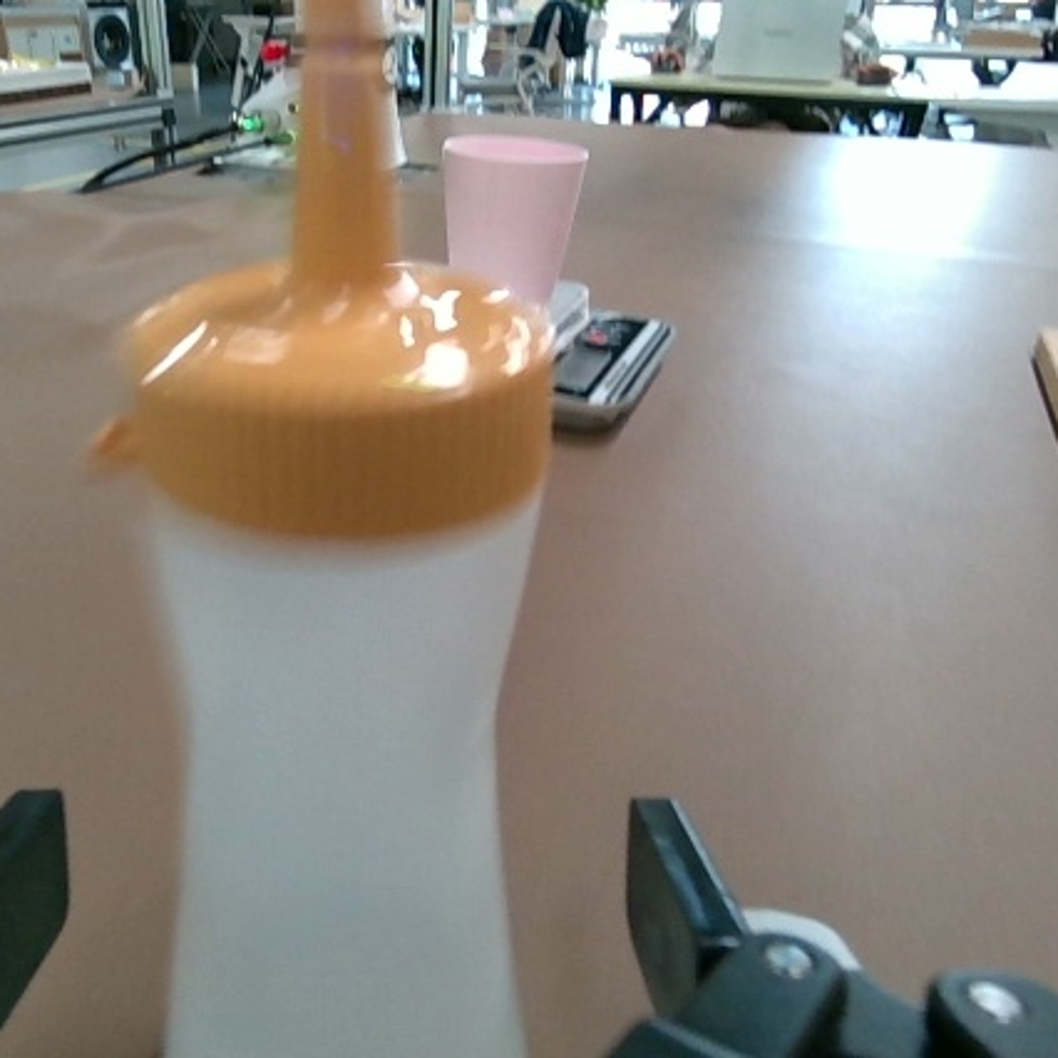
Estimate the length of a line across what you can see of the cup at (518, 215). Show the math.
Physical size ≈ 6.6 cm
Edges: (445, 199), (568, 227)
Size in pixels = √((568 - 445)² + (227 - 199)²) = 126 px
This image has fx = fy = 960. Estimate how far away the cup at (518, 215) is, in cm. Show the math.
Depth = focal length × physical size / size in pixels = 960 × 6.6 / 126 = 50.3 cm
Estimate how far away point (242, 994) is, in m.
0.149
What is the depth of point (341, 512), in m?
0.093
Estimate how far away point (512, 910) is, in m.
0.225
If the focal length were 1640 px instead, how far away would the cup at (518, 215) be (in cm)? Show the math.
Depth = focal length × physical size / size in pixels = 1640 × 6.6 / 126 = 85.9 cm
